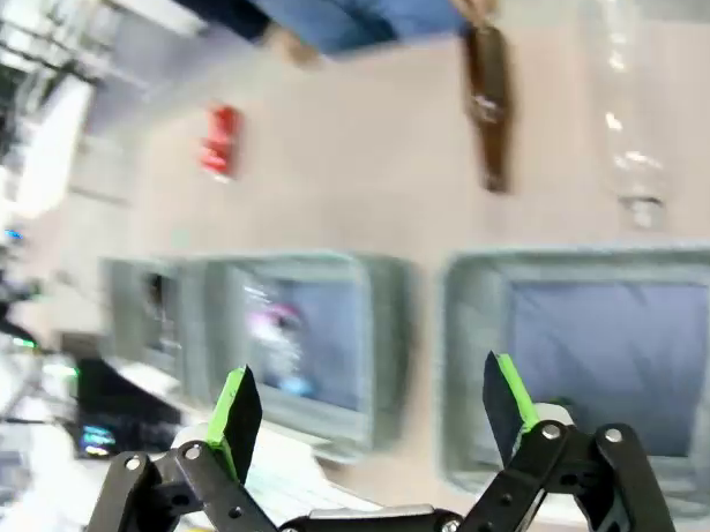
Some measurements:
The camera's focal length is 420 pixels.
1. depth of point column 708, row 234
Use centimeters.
About 30 cm
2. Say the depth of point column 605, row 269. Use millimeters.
About 342 mm
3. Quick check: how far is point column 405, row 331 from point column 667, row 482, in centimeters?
About 33 cm
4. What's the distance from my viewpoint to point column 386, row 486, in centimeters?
About 47 cm
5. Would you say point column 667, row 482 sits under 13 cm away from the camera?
No
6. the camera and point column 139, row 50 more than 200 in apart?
No
